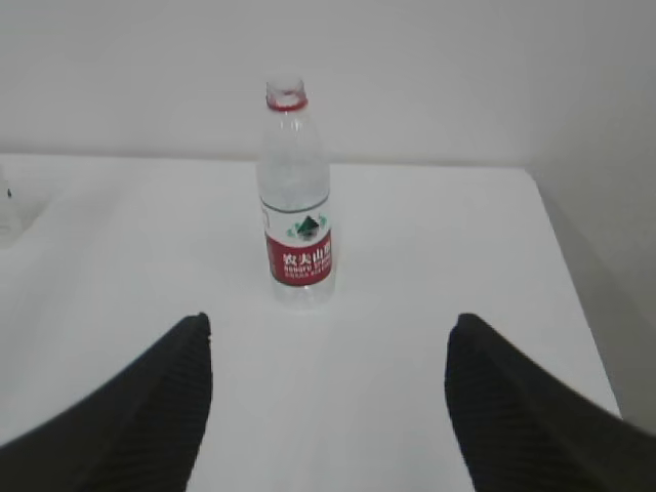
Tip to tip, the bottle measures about 208 millimeters.
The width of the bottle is 61 millimeters.
